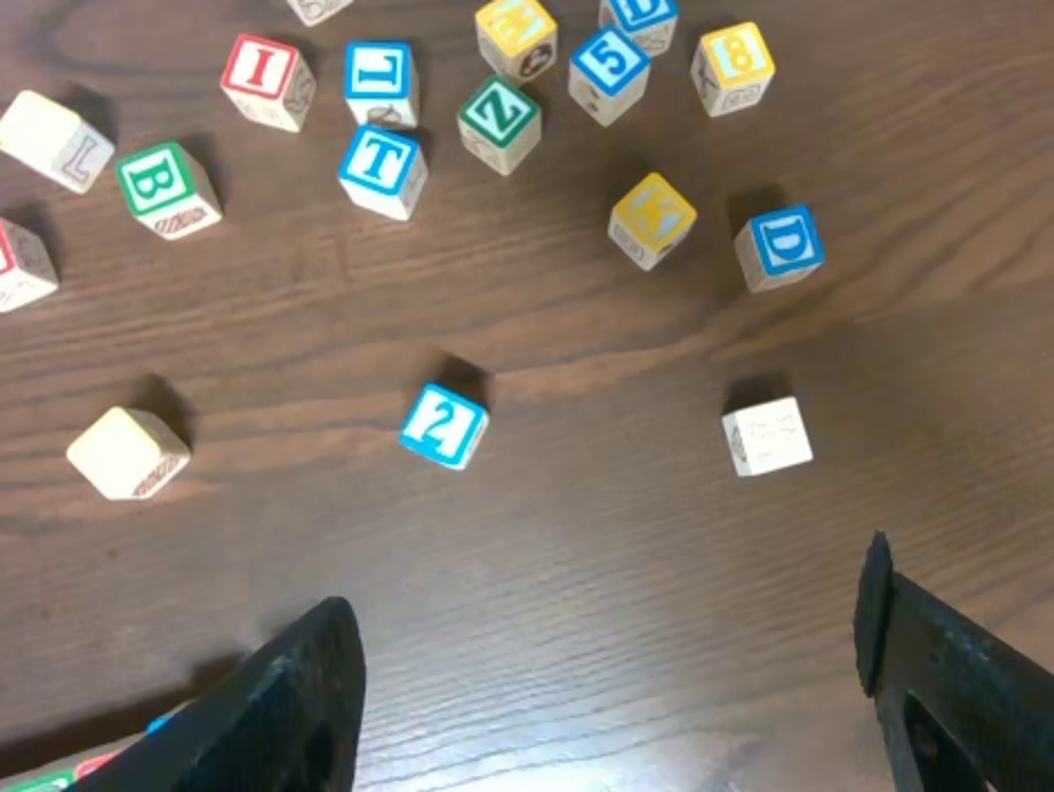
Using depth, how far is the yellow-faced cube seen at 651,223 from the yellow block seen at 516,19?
~5 inches
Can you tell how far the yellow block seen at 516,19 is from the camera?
~14 inches
